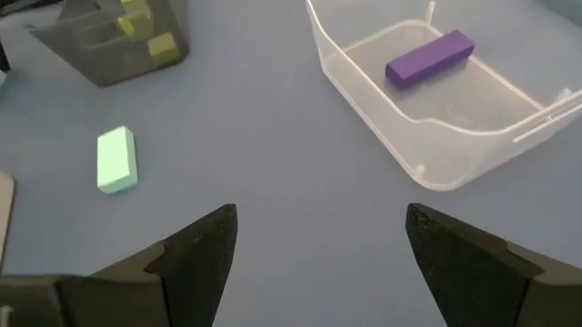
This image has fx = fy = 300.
whether the spot at pixel [384, 226] is farther from the viewer than the spot at pixel [445, 84] Answer: no
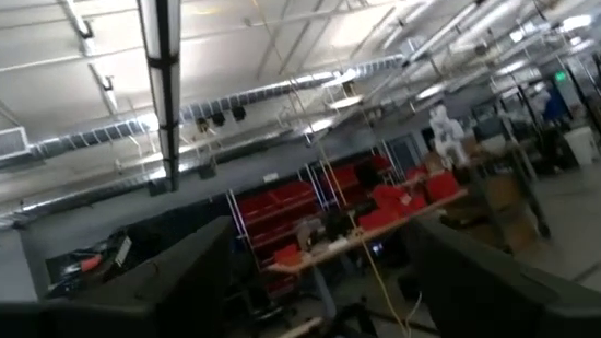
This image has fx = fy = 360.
whether the spot at pixel [251, 82] is farther from the viewer than the spot at pixel [13, 12] Answer: yes
